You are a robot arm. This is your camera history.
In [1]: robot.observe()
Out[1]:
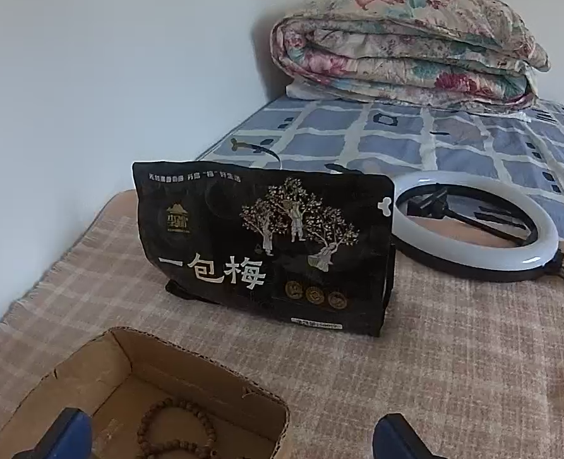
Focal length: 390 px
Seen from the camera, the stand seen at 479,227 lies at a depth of 0.462 m.
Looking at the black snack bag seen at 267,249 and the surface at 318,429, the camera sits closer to the surface at 318,429.
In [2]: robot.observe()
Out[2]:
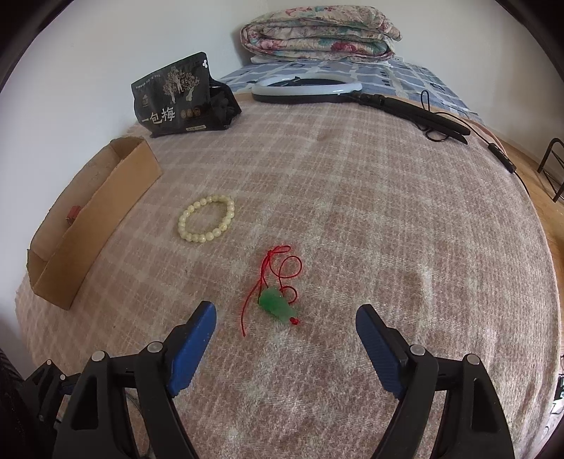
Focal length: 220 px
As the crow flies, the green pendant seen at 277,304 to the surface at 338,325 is 0.045 m.
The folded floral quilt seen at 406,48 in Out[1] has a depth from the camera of 0.909 m.
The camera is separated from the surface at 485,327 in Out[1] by 0.323 m.
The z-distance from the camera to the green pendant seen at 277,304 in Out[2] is 0.148 m.
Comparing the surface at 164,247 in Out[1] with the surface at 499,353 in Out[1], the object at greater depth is the surface at 164,247 in Out[1].
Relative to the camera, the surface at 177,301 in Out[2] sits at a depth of 0.160 m.
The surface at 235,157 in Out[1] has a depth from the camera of 0.766 m.
